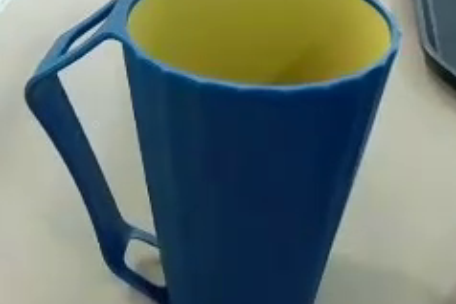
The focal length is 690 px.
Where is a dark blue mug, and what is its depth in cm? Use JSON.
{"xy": [257, 65], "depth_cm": 23.3}
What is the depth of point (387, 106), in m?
0.370
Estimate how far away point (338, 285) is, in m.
0.270
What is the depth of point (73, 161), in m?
0.225
